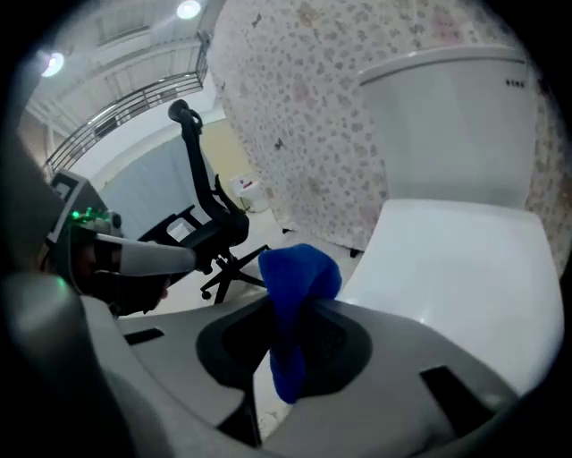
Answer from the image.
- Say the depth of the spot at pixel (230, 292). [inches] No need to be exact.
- 33 in
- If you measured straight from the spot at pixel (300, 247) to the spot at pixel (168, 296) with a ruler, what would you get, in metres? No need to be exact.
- 1.72 m
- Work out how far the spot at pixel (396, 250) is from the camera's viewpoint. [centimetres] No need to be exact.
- 18 cm
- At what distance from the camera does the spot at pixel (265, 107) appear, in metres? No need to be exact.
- 0.59 m
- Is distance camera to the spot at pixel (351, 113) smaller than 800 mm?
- yes
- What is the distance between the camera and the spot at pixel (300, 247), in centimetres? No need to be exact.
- 11 cm
